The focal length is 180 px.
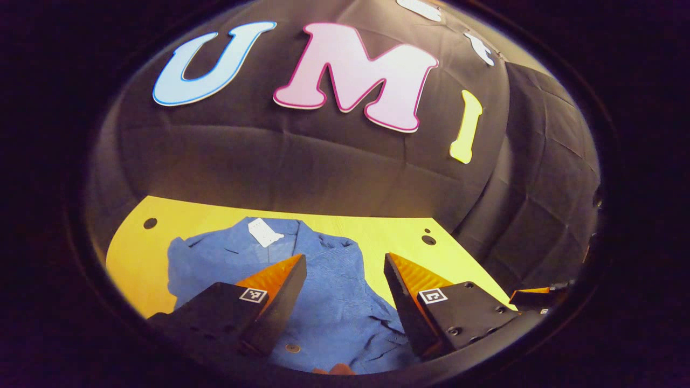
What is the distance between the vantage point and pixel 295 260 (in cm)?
12.6

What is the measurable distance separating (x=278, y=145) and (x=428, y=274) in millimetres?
366

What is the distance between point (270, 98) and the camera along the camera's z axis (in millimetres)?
270

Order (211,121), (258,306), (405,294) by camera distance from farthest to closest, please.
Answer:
(211,121) → (405,294) → (258,306)

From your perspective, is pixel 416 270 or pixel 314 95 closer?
pixel 416 270

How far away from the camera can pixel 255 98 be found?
9.93 inches

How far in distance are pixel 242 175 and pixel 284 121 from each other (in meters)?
0.16

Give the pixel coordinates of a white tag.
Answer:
(264,233)

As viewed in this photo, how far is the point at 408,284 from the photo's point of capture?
0.292 feet

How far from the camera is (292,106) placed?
298 mm

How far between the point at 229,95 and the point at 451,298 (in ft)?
1.42

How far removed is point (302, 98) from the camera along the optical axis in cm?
29.2

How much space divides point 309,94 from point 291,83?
48 millimetres

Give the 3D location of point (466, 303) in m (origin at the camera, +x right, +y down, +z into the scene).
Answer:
(0.060, 0.059, 0.053)

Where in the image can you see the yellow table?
(135, 248)

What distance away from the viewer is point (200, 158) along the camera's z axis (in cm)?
26.3

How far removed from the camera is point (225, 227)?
35.7 centimetres

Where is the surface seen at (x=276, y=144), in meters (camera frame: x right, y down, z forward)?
(-0.147, -0.132, 0.335)

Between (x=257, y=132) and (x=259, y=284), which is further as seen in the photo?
(x=257, y=132)
